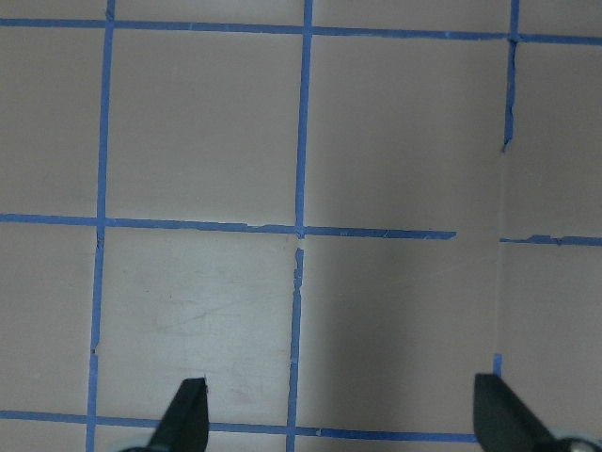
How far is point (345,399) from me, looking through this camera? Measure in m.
roughly 0.517 metres
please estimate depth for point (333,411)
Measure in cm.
roughly 51.8 centimetres
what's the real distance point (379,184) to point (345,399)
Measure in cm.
roughly 25.9 centimetres
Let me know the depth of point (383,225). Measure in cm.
roughly 51.9 centimetres
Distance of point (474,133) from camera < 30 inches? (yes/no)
yes
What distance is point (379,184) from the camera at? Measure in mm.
roughly 519 millimetres
